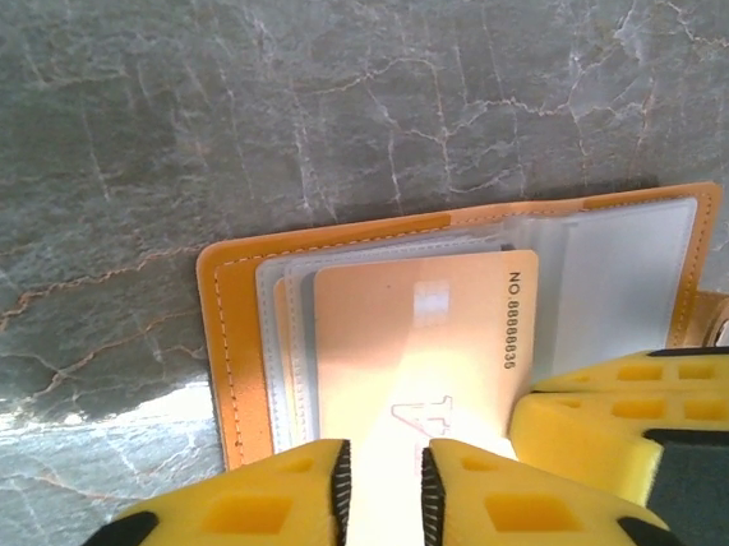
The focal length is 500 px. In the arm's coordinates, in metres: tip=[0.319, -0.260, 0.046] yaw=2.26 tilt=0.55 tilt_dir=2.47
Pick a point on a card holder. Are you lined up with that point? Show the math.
Card holder: pixel (226, 351)
Where the gripper would land: (334, 401)
Offset right in the picture ≈ -0.021 m
Offset up in the picture ≈ 0.014 m
Picture right, in the arm's axes = (cos(yaw), sin(yaw)) = (cos(2.26), sin(2.26)) = (-0.636, 0.772)
Picture up, in the arm's axes = (-sin(yaw), cos(yaw)) = (-0.772, -0.636)
Move = offset right * picture right + offset up * picture up = -0.021 * (-0.636, 0.772) + 0.014 * (-0.772, -0.636) = (0.003, -0.025) m
New position = tip + move = (0.319, -0.260) + (0.003, -0.025) = (0.322, -0.285) m
Distance to move = sqrt(0.003^2 + (-0.025)^2) = 0.025 m
Lined up (within 0.02 m)? 0.025 >= 0.02, so no
